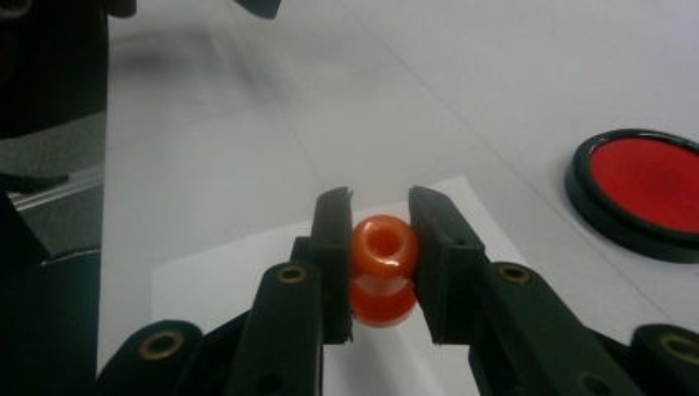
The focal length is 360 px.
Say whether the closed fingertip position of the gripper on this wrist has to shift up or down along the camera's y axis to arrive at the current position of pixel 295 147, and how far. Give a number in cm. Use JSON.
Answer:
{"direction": "up", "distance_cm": 3.5}

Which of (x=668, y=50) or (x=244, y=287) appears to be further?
(x=668, y=50)

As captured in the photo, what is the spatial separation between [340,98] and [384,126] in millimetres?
40

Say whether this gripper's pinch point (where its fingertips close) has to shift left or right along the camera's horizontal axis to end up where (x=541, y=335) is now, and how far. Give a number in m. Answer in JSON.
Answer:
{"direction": "right", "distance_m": 0.019}

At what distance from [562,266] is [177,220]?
176mm

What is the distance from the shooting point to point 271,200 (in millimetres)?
180

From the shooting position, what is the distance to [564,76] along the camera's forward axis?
230 millimetres

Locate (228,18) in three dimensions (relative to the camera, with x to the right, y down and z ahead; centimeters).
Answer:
(-10.6, -15.7, 31.3)

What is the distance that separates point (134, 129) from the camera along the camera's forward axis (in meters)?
0.223

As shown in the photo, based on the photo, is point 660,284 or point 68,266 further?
point 68,266

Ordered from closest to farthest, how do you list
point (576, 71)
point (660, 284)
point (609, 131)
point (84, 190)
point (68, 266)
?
point (660, 284) < point (609, 131) < point (576, 71) < point (68, 266) < point (84, 190)

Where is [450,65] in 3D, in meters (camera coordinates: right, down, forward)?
(0.070, -0.091, 0.247)

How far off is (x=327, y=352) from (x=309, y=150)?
0.109 m

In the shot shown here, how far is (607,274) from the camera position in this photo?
0.144 meters

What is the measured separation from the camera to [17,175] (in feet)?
3.681

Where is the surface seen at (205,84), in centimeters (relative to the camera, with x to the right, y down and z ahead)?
(-10.0, -7.8, 24.9)

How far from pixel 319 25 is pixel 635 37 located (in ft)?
0.771

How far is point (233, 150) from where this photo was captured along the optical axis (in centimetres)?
20.5

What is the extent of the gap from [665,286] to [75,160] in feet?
4.752

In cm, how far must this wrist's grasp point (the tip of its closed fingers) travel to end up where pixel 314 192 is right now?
7.5

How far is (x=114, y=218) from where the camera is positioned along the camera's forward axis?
0.178m

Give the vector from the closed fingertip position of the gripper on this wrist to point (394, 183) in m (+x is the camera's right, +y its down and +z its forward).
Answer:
(0.014, -0.013, 0.069)

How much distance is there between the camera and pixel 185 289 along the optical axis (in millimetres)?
150

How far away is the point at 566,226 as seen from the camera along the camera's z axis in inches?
6.27

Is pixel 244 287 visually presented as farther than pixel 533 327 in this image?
Yes

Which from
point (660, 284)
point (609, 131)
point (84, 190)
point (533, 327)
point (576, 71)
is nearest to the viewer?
point (533, 327)
